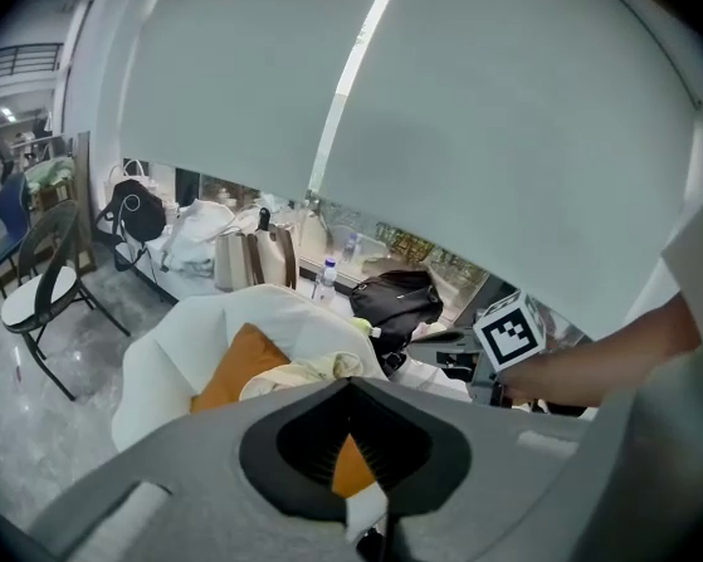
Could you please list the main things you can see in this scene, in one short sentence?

I can see chairs, an orange cushion, bags, a plastic bottle, window blinds, a cube with a printed marker and a person's arm.

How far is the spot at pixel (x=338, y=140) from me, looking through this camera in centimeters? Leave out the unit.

53.6

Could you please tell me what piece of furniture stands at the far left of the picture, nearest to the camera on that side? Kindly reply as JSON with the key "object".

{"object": "chair"}

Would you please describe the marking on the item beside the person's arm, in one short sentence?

It has a black square marker with a blocky white pattern inside, on a white face.

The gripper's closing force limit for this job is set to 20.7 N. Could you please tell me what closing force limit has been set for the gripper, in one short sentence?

The gripper's closing force limit is set to 20.7 N.

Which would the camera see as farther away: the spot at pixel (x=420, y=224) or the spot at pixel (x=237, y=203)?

spot at pixel (x=237, y=203)

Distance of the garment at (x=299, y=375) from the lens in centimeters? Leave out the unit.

42.5

